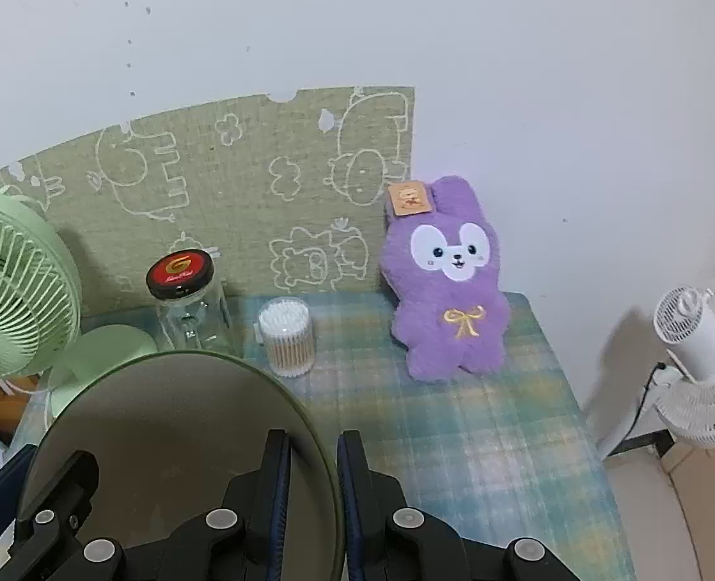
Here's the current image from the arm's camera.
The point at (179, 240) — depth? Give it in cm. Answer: 46.1
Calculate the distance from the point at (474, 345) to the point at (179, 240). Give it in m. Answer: 0.372
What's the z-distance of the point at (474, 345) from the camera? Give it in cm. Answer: 39.9
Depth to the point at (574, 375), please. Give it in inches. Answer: 27.9
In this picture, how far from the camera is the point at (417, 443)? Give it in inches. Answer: 14.3
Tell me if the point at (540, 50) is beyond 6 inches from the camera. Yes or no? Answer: yes
